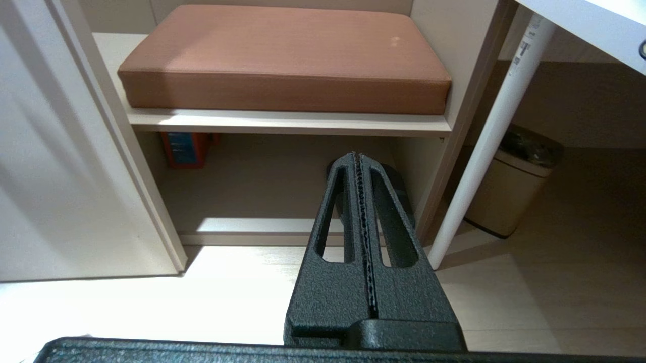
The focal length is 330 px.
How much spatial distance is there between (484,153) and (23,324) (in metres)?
1.104

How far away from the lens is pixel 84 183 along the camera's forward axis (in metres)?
0.636

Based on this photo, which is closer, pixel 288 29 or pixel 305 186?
pixel 288 29

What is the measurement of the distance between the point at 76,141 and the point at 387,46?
0.669 metres

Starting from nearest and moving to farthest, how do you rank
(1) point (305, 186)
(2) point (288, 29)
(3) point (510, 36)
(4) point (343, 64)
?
(3) point (510, 36) → (4) point (343, 64) → (2) point (288, 29) → (1) point (305, 186)

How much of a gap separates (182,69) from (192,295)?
55.3 cm

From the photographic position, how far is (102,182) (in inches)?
25.16

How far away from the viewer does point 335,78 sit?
66.1 centimetres

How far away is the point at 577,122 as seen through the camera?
1299mm

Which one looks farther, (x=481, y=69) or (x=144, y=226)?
(x=144, y=226)

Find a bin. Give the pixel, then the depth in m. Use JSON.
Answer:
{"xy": [515, 179], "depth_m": 0.869}

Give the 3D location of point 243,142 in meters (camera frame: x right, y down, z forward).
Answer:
(-0.293, -0.151, 1.171)

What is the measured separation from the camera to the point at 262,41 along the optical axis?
746 millimetres

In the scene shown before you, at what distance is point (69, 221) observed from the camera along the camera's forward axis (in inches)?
27.64

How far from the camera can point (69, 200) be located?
66.3cm

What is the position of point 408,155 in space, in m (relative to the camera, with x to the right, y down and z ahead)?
(0.253, -0.088, 0.973)

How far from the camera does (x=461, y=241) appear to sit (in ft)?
3.245

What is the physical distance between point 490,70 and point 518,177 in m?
0.390
